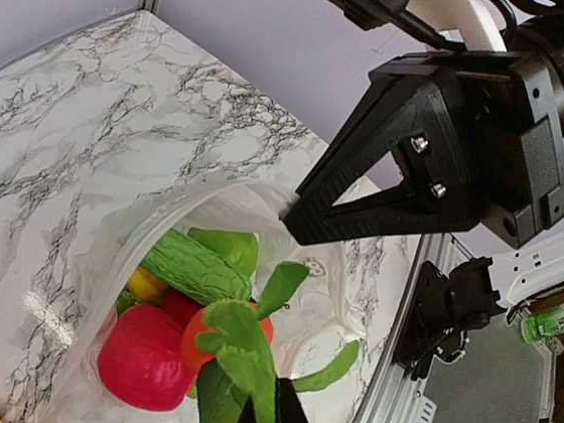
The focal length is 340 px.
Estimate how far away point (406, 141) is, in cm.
12.4
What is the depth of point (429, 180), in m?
0.122
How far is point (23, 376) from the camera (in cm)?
24.3
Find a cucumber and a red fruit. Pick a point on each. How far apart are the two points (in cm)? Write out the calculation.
Cucumber: pixel (177, 259), depth ≈ 24.3 cm
Red fruit: pixel (144, 372), depth ≈ 18.5 cm
Offset across the image ≈ 6.5 cm
Depth offset = 24.3 - 18.5 = 5.8 cm
Total distance = sqrt(offset across the image^2 + depth offset^2) = sqrt(6.5^2 + 5.8^2) = 8.7 cm
